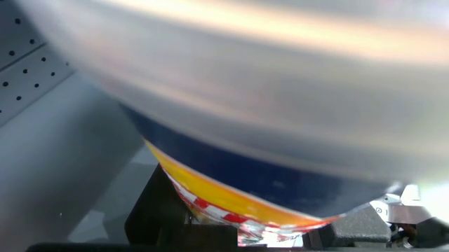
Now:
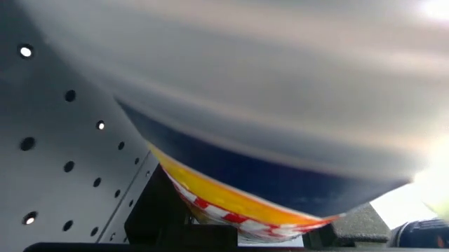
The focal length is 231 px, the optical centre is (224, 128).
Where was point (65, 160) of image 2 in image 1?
out of view
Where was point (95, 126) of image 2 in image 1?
out of view
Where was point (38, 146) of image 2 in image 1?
out of view
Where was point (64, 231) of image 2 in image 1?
[15, 22]
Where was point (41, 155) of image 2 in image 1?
out of view
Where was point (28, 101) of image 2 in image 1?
out of view
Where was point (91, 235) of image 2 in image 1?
[30, 43]
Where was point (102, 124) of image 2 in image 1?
out of view
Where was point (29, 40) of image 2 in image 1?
out of view
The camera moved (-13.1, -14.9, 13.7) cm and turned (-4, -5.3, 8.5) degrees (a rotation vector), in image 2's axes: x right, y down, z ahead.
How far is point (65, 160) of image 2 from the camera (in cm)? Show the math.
Same point in image 1: out of view, so can't triangulate
Estimated depth ≈ 10.3 cm
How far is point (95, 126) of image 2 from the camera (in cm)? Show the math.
Same point in image 1: out of view, so can't triangulate
Estimated depth ≈ 11.4 cm
